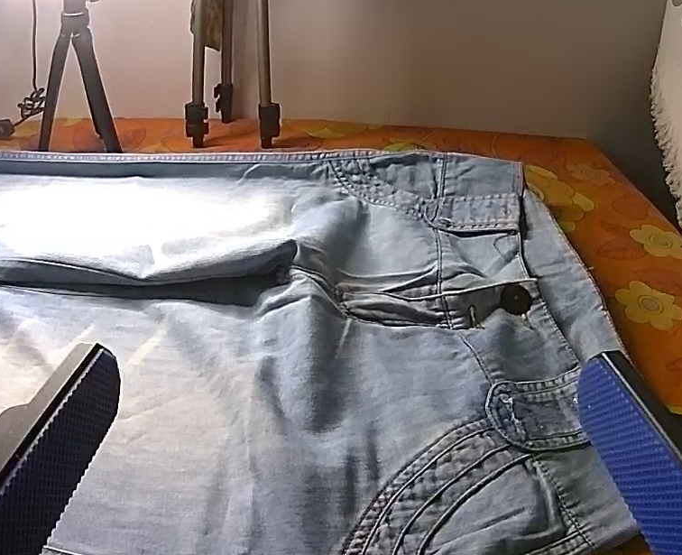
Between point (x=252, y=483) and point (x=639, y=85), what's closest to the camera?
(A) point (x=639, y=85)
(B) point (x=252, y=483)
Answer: (B)
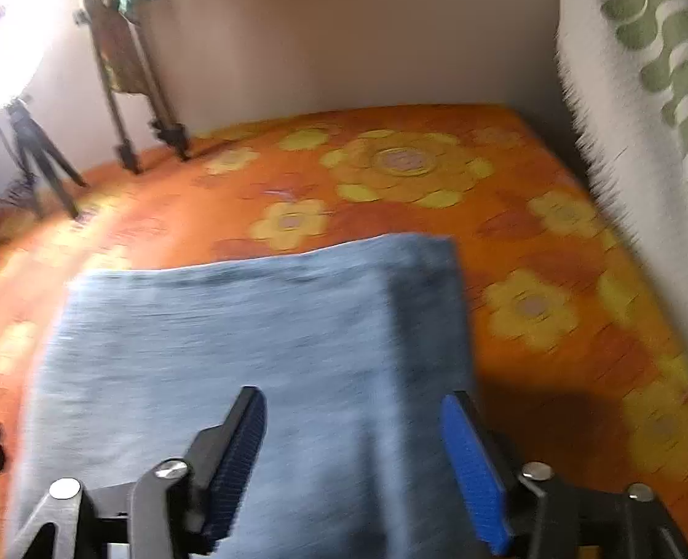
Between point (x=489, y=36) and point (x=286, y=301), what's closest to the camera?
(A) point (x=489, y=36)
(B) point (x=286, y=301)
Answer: (B)
